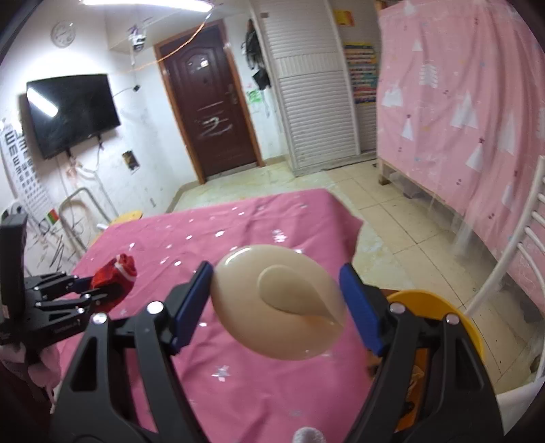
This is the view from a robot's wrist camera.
[INFO] which farther the point at (358, 176) vs the counter @ (238, 375): The point at (358, 176).
[INFO] the point at (446, 151) camera distance: 85 centimeters.
[INFO] the point at (309, 150) range from camera: 203 centimeters.
[INFO] distance from the point at (446, 151) to the counter @ (238, 375): 131 centimeters.
